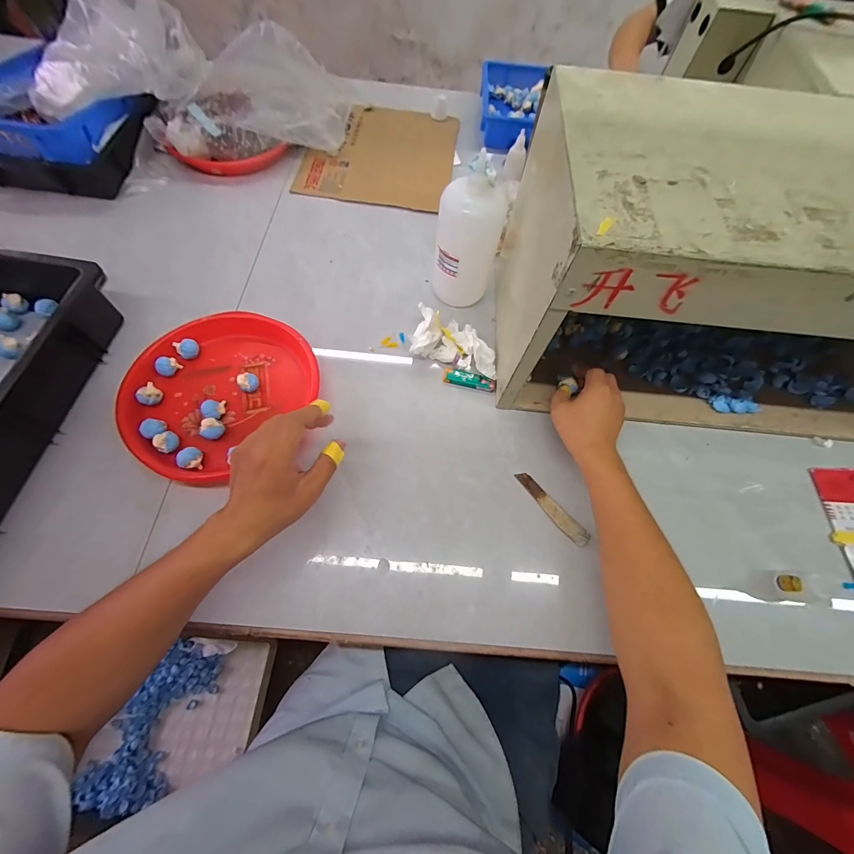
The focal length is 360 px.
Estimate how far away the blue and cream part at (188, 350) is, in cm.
53.2
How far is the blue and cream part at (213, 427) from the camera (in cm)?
48.2
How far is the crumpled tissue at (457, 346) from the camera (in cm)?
55.9
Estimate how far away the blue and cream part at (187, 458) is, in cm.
46.7
